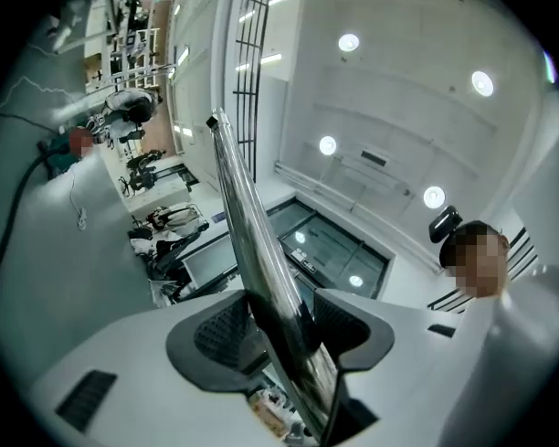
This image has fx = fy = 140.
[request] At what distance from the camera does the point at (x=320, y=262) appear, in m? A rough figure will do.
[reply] 3.3 m
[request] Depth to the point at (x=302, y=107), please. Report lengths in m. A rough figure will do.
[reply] 3.9 m
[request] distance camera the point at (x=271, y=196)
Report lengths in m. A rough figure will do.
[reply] 4.4 m
